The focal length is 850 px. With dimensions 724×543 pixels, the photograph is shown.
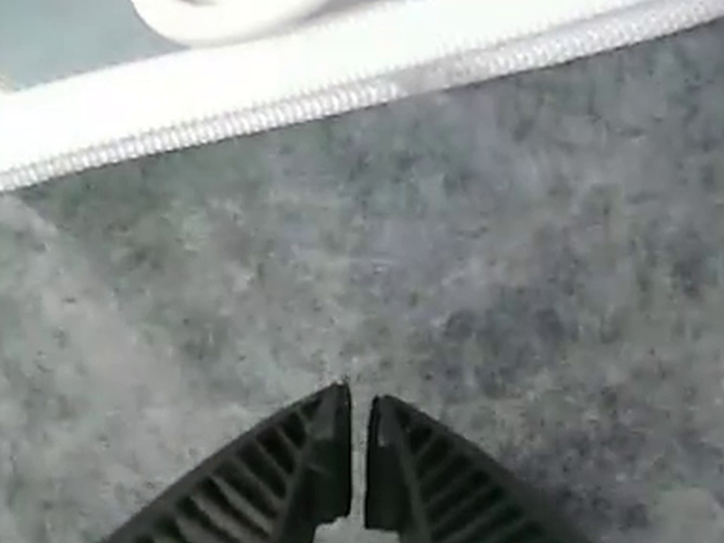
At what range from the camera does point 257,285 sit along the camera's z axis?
0.169 m

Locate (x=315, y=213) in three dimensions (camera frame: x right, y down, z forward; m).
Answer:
(-0.009, -0.011, 0.165)

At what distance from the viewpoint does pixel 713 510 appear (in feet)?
0.480

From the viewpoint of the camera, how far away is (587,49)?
6.29 inches

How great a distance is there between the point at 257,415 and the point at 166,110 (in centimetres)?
6.0

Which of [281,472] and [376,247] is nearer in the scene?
[281,472]

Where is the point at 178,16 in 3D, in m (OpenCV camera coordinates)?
(-0.035, -0.049, 0.167)

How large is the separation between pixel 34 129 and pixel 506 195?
0.294ft

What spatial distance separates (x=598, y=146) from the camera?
160mm

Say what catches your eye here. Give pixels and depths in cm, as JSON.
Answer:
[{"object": "pouch", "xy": [368, 36], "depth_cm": 15.4}]

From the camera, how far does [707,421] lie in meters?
0.149

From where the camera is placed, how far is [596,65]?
0.162m

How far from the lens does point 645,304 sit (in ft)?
0.505

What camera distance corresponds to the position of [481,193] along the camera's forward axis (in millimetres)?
162

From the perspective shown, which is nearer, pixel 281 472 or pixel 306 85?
pixel 281 472

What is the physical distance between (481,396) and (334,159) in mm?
54

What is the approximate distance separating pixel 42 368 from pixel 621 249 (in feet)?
0.380

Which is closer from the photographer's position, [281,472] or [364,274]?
[281,472]
